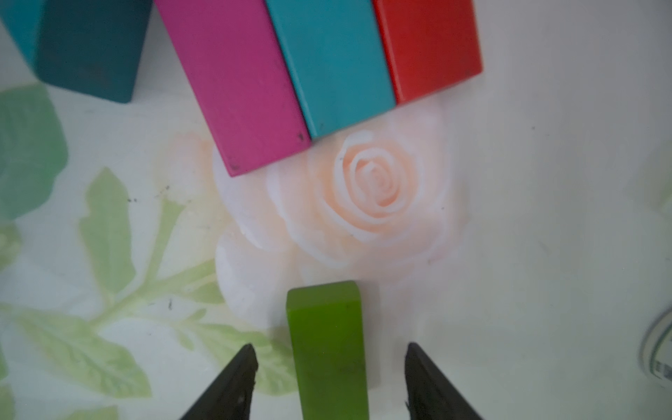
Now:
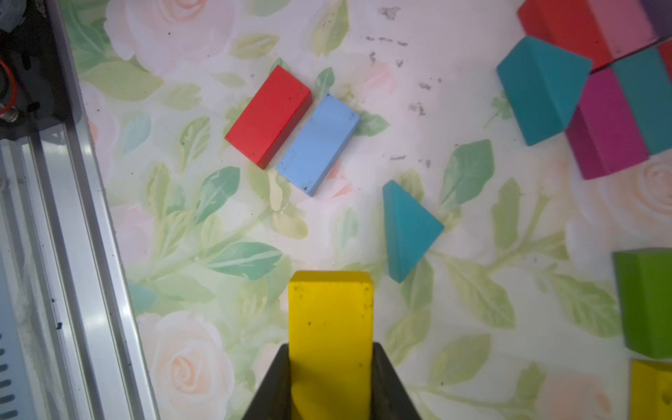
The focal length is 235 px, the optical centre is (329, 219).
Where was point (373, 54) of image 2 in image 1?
out of view
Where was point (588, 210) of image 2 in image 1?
[251, 226]
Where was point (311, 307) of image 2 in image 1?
out of view
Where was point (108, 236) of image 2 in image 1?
out of view
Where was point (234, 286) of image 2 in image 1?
out of view
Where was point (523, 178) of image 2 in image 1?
[129, 170]
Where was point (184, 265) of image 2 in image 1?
out of view
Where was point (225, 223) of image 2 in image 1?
out of view
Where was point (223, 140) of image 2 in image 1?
out of view
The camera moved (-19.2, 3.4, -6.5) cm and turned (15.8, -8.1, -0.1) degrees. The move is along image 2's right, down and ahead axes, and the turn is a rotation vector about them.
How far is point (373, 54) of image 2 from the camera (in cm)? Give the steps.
Same point in image 1: out of view, so can't triangulate
Depth by eye ~ 16.9 cm
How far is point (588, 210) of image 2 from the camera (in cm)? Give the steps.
Same point in image 1: (251, 226)
Lens distortion: small
With the camera's turn undone = (251, 226) rotated by (-15.8, 8.1, 0.1) degrees = (284, 292)
Disparity in x = 284 - 588 = -304 px
Pixels from centre = 284 - 329 = -45 px
Depth = (focal length * move right - pixels from centre * move ahead) / disparity = (235 * (-19.2) - (-45) * (-6.5)) / (-304) = (-4512 - 292.5) / (-304) = -4804.5 / (-304) = 15.8 cm
